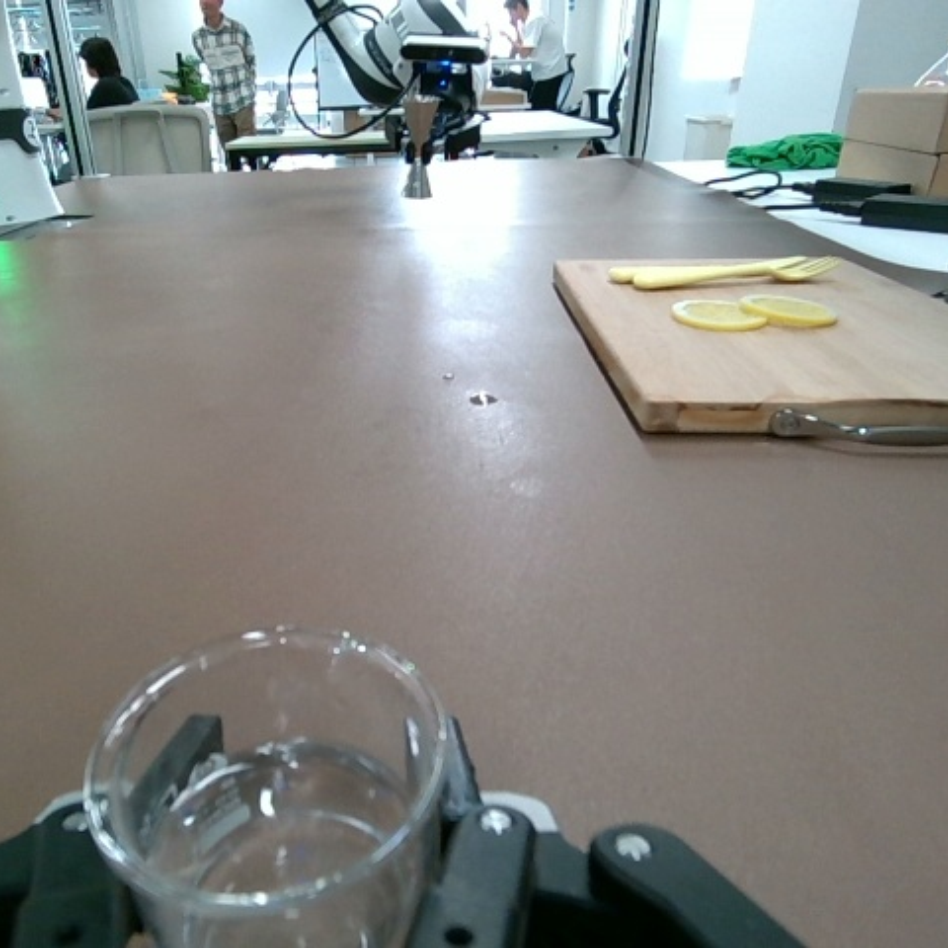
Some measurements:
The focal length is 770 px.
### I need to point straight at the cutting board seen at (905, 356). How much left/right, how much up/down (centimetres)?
Move 30.6 cm to the right and 9.6 cm up.

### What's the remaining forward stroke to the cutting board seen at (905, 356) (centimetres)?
The cutting board seen at (905, 356) is 26.2 cm ahead.

